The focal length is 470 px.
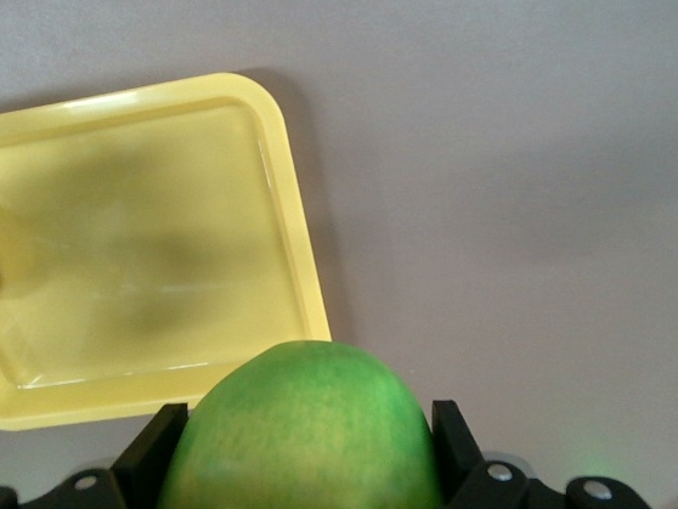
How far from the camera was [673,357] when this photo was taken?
1.383ft

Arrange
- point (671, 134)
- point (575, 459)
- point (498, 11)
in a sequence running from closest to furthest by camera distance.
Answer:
point (498, 11), point (671, 134), point (575, 459)

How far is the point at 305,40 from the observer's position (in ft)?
0.99

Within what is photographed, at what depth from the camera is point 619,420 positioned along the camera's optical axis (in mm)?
457

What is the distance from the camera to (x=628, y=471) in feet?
1.61

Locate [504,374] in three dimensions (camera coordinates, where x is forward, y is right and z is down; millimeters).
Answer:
(431, 152, 110)

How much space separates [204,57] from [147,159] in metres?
0.08

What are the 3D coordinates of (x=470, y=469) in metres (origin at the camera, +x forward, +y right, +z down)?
(0.114, 0.032, 0.052)

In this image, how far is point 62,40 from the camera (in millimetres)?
302

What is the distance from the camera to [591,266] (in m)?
0.38

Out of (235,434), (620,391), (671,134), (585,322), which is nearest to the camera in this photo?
(235,434)

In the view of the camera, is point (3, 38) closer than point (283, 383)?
No

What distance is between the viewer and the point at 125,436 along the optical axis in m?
0.47

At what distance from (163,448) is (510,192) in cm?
30.0

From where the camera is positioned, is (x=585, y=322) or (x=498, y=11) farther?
(x=585, y=322)

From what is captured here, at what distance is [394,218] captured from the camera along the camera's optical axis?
1.182ft

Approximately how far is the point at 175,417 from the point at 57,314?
0.31m

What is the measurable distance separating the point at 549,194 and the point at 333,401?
11.74 inches

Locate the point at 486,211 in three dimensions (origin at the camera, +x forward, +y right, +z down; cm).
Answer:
(35.8, 11.3, -3.3)

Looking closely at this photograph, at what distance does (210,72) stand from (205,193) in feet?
0.28

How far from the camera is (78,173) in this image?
337 mm

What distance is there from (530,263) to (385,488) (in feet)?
1.03
